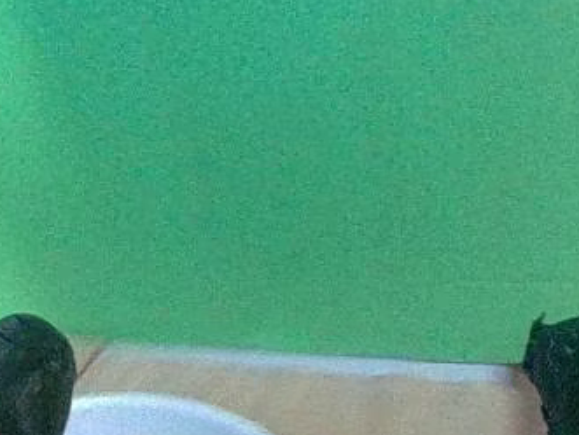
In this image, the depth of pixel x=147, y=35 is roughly 29.9 centimeters.
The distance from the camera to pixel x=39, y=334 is 8.9 centimeters.
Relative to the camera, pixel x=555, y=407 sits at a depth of 9.2 centimeters.
